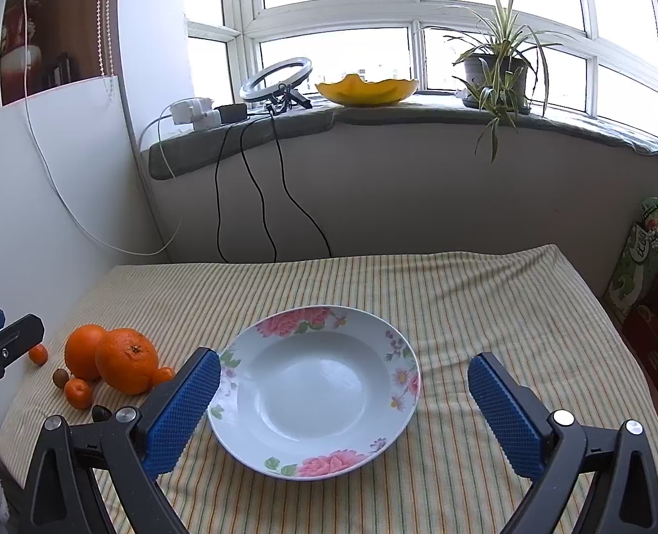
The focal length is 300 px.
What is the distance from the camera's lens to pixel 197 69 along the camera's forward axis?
0.818 meters

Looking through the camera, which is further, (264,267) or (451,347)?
(264,267)

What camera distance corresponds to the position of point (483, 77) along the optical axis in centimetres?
36.0

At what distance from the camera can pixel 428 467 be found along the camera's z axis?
18.1cm

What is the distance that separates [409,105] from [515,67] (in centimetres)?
21.5

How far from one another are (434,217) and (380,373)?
0.384 meters

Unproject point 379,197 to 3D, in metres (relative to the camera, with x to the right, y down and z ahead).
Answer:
(0.093, -0.128, 0.539)

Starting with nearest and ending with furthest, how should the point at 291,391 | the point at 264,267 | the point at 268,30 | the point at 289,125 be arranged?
the point at 291,391, the point at 264,267, the point at 289,125, the point at 268,30

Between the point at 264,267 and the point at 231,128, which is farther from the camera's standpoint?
the point at 231,128

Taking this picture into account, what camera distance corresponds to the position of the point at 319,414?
23.3 cm

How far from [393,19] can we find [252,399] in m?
1.306

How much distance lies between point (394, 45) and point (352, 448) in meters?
1.338

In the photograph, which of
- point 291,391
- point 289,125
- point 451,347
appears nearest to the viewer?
point 291,391

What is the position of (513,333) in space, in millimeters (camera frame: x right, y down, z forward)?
(199, 72, 275)

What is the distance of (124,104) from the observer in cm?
49.1

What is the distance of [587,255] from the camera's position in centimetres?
52.4

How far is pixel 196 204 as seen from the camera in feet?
1.916

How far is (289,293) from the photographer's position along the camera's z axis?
38.2 centimetres

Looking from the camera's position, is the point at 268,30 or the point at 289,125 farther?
the point at 268,30

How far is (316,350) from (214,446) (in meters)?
0.137

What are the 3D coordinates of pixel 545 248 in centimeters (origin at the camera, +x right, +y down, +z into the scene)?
(32.7, -2.9, 36.9)

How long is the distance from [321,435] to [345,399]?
4.0 cm

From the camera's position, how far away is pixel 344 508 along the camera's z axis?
0.533ft
